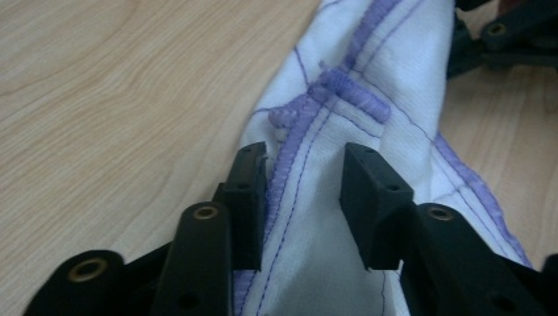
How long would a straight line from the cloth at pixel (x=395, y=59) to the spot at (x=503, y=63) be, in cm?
3.9cm
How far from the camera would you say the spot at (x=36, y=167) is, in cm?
12.2cm
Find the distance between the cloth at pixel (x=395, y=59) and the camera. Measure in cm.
12.4cm
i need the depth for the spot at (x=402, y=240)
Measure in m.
0.073m
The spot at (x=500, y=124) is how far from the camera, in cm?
13.9cm
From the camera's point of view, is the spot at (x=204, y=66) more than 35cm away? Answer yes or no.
no
